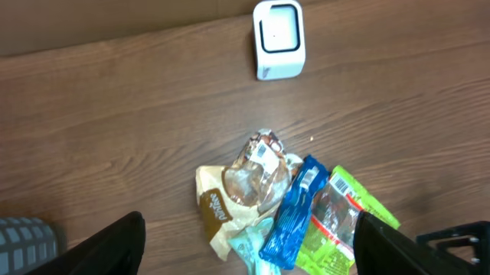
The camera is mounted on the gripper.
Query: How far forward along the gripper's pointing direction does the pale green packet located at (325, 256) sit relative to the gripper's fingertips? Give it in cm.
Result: 21
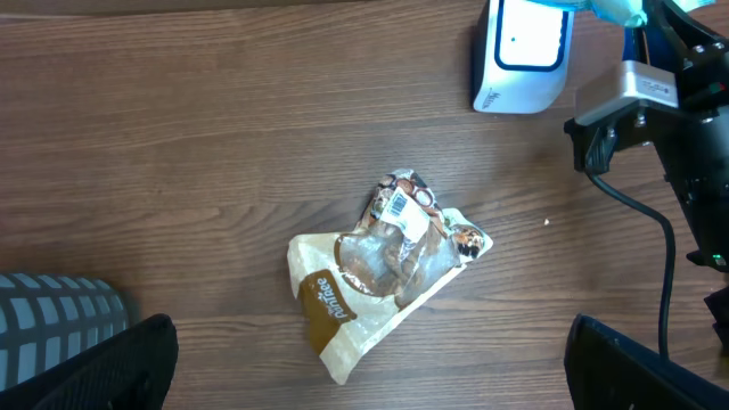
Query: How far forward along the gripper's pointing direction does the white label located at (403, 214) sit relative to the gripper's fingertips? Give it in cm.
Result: 26
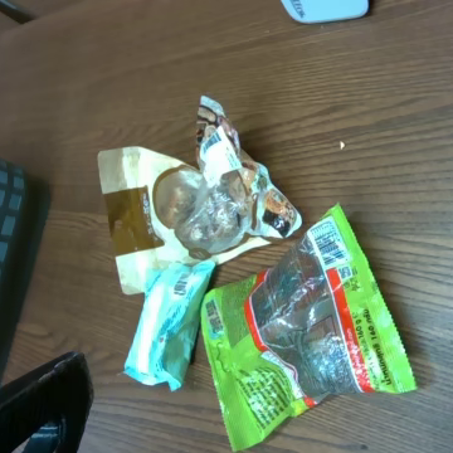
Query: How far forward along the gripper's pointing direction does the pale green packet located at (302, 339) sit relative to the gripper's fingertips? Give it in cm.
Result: 17
